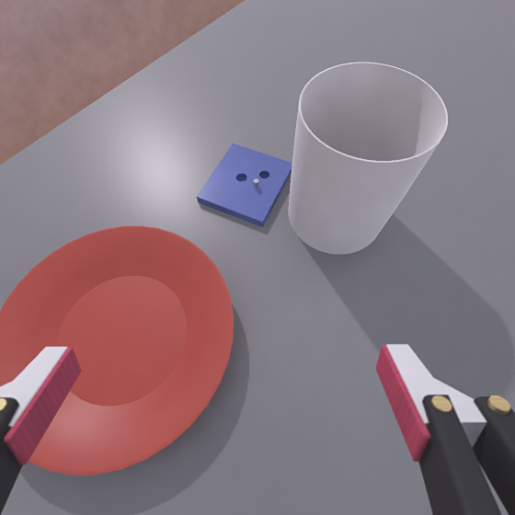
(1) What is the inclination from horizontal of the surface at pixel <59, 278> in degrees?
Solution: 31
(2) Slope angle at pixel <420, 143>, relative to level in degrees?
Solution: 90
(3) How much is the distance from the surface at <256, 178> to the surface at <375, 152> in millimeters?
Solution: 115
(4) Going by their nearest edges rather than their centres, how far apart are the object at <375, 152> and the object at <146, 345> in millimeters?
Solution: 85
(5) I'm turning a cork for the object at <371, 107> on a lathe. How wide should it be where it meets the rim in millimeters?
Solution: 95
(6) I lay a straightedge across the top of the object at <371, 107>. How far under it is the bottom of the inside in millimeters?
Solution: 120
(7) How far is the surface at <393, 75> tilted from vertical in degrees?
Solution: 0
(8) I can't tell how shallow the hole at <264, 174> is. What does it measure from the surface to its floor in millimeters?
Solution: 6
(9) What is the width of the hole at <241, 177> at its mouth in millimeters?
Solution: 12
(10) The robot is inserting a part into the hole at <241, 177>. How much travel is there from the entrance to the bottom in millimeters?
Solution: 6
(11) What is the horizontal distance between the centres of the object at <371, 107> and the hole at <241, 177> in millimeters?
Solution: 103
